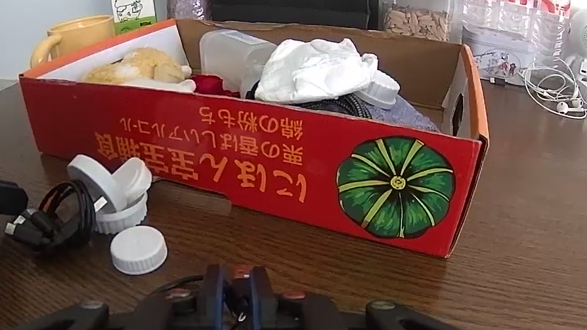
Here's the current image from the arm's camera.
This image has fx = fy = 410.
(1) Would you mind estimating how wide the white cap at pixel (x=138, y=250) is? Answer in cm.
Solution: My estimate is 2.8cm.
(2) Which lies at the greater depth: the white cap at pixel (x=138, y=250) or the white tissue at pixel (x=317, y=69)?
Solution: The more distant is the white tissue.
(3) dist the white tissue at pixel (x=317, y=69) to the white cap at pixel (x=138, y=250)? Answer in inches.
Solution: About 5.9in.
